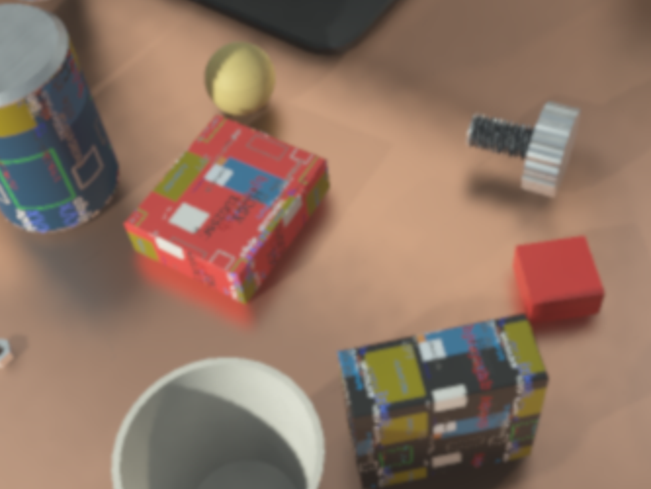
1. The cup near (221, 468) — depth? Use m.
0.444 meters
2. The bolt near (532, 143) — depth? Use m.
0.492 meters
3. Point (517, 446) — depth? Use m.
0.429 meters
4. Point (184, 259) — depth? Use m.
0.496 meters
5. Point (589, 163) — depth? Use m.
0.535 meters
